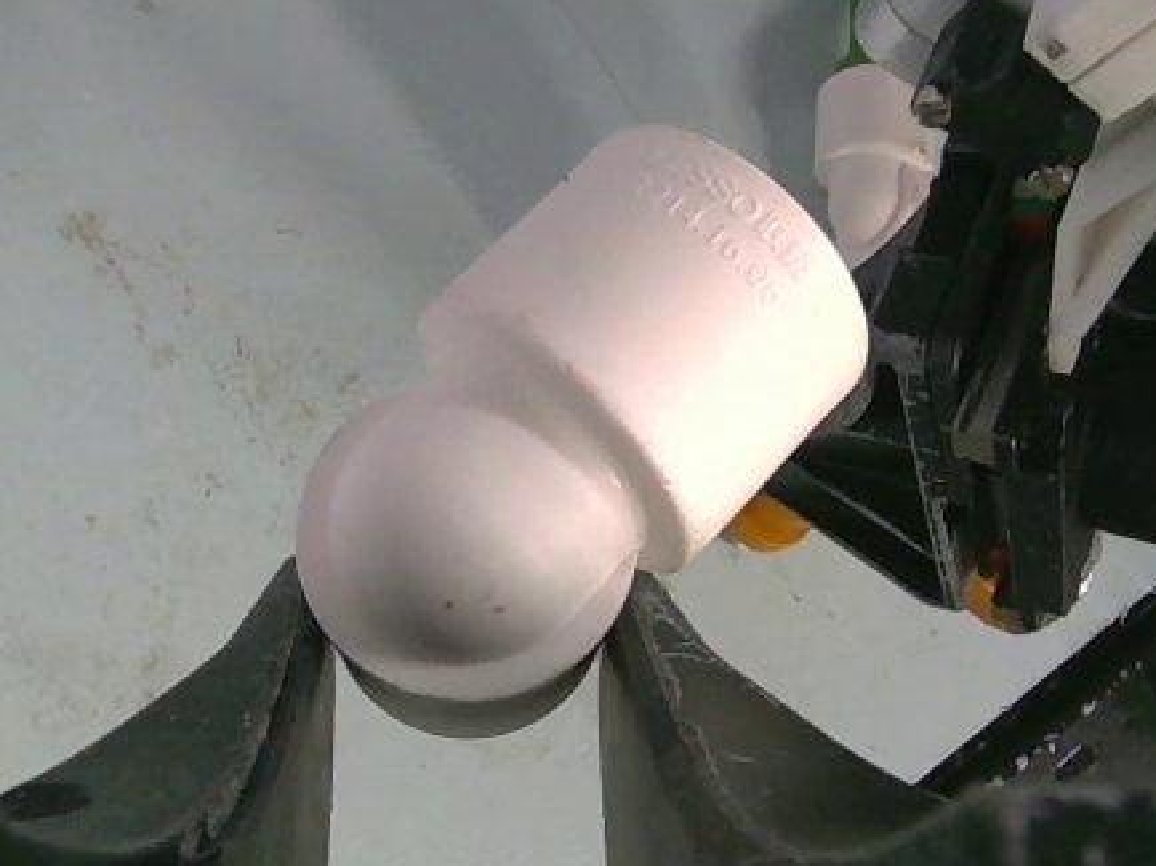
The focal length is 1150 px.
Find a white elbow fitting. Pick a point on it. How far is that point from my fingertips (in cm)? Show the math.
Where the fingertips would meet: at (479, 584), depth ~ 14.9 cm
White elbow fitting: at (643, 339), depth ~ 10.3 cm
Ahead = object depth - fingertip depth = 10.3 - 14.9 = -4.6 cm
Right of the fingertips ~ 1.5 cm
Down from the fingertips ~ -2.7 cm
Total distance = sqrt(ahead**2 + right**2 + down**2) = sqrt((-4.6)**2 + 1.5**2 + (-2.7)**2) = 5.5 cm
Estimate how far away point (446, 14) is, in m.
0.36
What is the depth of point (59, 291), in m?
0.31
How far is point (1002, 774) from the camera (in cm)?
37.0
